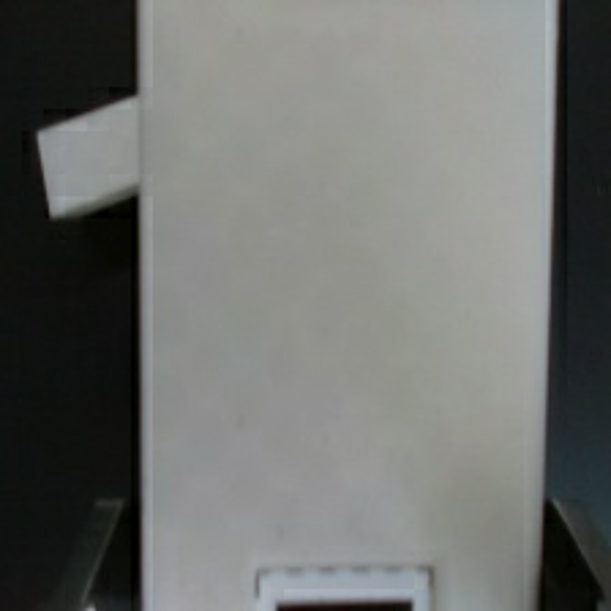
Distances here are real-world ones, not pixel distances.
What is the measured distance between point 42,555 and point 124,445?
5.2 cm

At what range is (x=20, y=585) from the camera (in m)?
0.222

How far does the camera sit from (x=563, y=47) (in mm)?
233

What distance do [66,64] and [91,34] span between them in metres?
0.014

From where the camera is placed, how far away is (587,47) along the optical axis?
0.234m

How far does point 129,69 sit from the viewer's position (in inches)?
8.32

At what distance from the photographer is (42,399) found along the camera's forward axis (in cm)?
21.7

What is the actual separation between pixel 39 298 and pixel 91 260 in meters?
0.027

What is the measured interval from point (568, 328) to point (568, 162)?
0.052 m

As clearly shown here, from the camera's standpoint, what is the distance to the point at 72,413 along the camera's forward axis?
219mm

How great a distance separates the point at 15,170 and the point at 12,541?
106 mm

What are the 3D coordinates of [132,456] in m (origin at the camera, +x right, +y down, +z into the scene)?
(-0.092, 0.046, 0.224)

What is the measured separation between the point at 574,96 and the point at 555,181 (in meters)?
0.027

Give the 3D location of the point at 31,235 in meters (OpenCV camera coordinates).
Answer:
(-0.136, -0.018, 0.212)

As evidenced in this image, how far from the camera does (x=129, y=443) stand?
22.3 centimetres

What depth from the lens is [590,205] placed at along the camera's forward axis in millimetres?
239

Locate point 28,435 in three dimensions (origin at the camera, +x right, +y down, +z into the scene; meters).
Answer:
(-0.142, 0.038, 0.218)

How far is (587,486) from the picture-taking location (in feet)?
0.817
